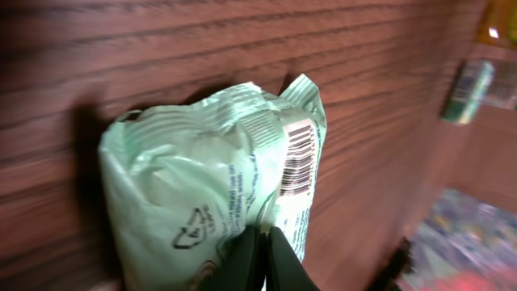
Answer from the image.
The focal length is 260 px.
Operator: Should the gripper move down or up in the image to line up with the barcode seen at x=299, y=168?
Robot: up
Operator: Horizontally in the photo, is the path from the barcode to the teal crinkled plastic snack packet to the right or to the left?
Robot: left
